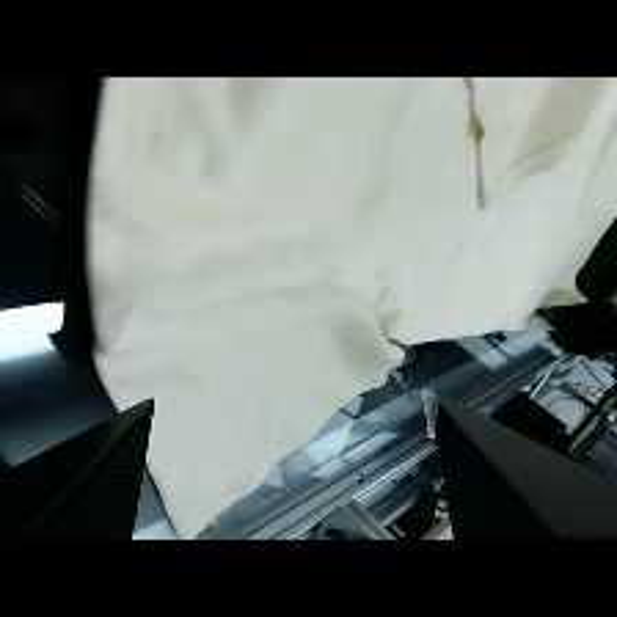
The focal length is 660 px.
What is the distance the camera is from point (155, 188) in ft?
0.667

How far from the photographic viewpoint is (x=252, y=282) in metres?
0.272

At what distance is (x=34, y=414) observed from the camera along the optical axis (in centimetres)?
23.4

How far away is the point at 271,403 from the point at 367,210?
118mm

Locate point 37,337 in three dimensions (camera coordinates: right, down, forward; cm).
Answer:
(-8.0, 0.6, 21.2)

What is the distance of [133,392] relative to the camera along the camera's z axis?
26.3 centimetres

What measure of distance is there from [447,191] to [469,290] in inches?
5.48

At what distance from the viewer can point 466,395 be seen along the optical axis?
0.721 metres

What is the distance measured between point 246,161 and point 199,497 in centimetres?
20.8

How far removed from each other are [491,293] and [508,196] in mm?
114

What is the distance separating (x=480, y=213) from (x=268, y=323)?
6.63 inches

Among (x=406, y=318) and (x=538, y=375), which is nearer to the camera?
(x=406, y=318)

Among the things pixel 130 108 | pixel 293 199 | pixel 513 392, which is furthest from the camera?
pixel 513 392

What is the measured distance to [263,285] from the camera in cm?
28.0

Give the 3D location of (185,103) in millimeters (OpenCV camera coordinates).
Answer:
(-29, -63, 191)

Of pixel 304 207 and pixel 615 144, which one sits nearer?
pixel 304 207

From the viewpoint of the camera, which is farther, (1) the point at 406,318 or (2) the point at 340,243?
(1) the point at 406,318

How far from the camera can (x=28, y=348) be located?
0.212m

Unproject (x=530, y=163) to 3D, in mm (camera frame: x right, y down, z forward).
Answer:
(148, -95, 403)

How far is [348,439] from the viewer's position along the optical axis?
1.673 feet

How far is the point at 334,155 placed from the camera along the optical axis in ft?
0.848

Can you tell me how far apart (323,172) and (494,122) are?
125mm

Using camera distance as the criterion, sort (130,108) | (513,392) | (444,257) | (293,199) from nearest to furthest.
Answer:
(130,108) → (293,199) → (444,257) → (513,392)
